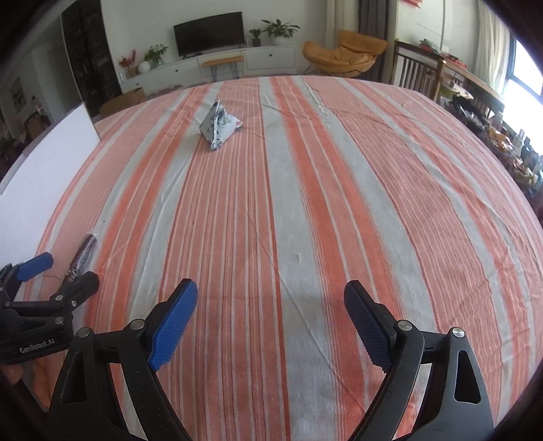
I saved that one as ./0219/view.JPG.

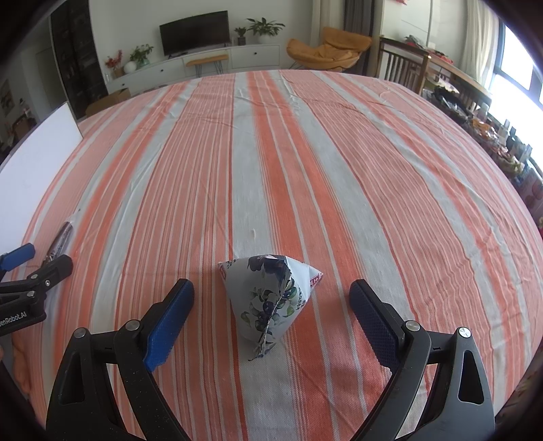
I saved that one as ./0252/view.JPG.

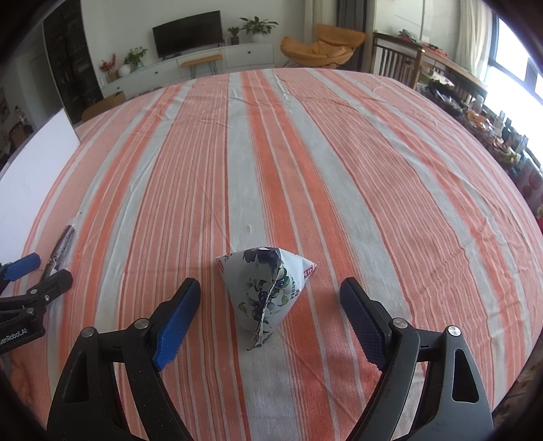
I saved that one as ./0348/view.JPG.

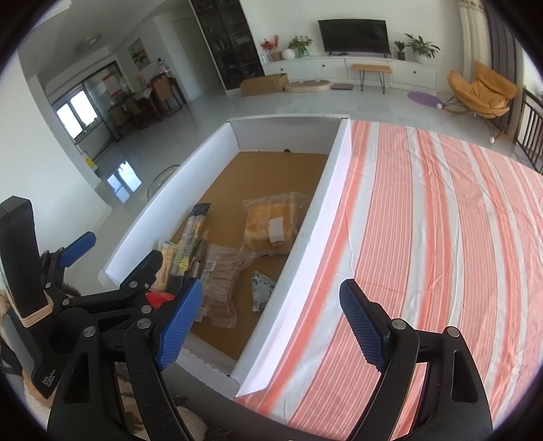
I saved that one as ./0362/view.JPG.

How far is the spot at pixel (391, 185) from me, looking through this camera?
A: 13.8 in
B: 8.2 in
A
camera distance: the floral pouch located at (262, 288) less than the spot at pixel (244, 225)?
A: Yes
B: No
A
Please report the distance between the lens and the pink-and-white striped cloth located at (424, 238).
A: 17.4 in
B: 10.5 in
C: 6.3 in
B
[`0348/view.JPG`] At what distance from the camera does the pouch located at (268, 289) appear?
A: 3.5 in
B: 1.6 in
A
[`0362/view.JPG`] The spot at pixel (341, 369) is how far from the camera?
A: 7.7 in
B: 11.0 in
A
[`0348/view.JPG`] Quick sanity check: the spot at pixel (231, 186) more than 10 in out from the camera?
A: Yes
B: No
B
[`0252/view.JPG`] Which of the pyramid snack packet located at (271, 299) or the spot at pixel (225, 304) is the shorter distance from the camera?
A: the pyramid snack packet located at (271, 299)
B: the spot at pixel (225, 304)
A
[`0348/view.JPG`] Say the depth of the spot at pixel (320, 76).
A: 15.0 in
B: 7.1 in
A
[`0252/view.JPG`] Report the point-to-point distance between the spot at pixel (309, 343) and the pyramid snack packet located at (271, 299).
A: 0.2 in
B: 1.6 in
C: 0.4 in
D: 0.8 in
B
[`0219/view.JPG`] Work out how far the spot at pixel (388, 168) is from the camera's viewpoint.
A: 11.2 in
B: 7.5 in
B
